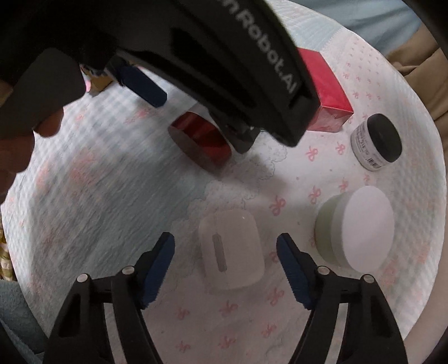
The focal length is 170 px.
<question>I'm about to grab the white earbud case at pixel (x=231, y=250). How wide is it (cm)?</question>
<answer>4.0</answer>
